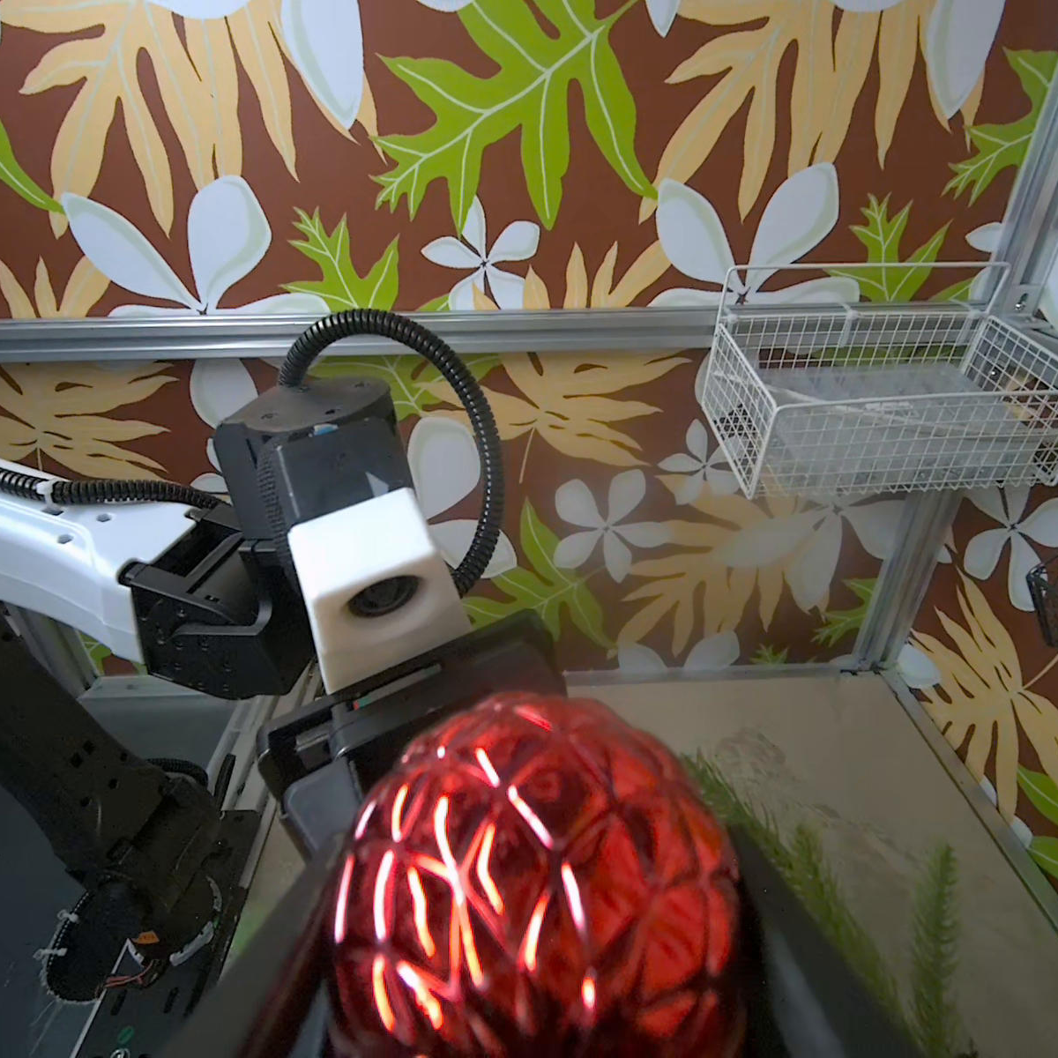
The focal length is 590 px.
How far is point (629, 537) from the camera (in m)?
0.700
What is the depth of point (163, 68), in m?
0.451
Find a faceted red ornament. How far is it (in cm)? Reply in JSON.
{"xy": [536, 905], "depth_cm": 6.2}
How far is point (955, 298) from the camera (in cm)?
57.2
